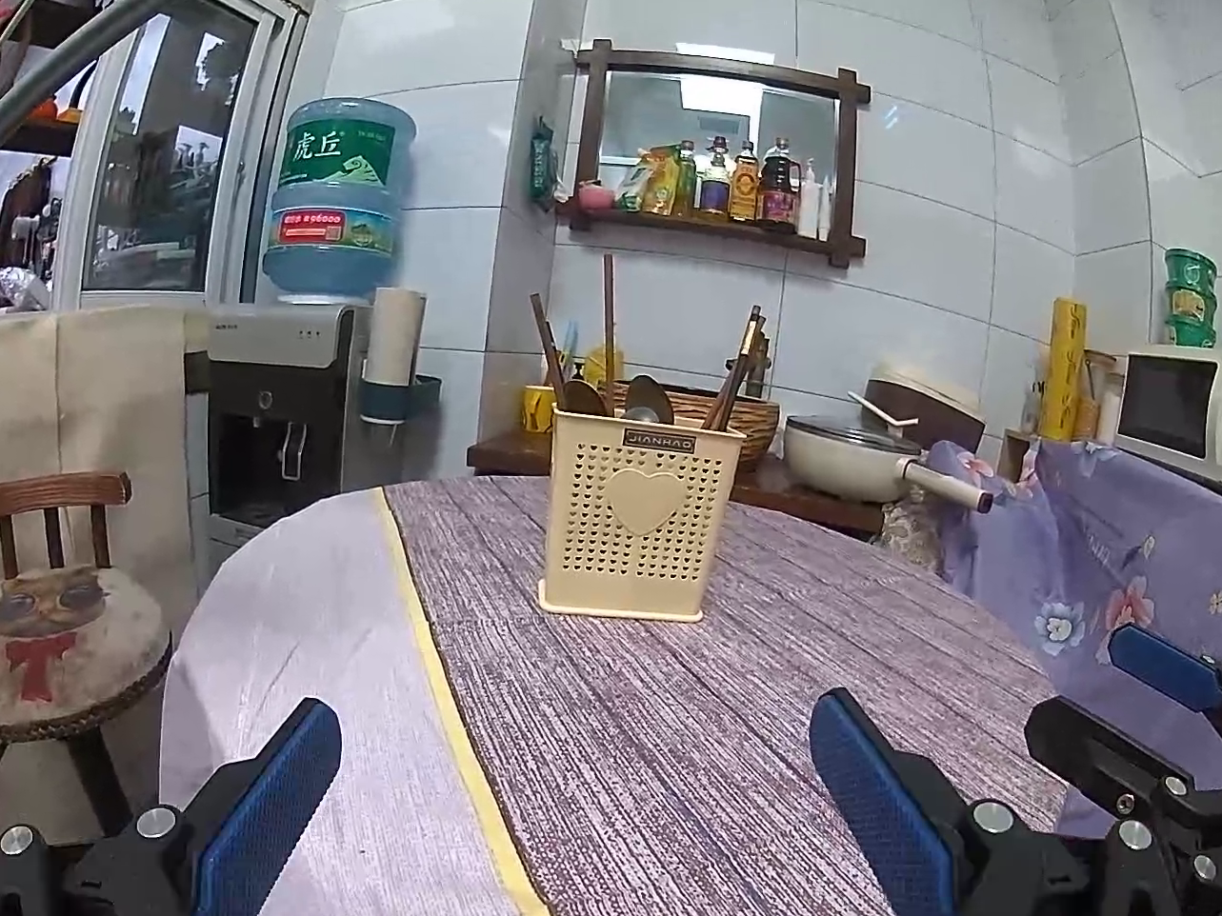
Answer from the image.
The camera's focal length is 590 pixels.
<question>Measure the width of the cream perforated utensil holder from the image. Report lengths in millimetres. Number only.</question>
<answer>127</answer>
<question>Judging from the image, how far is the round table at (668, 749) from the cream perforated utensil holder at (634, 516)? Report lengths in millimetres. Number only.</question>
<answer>180</answer>
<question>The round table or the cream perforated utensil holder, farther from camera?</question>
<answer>cream perforated utensil holder</answer>
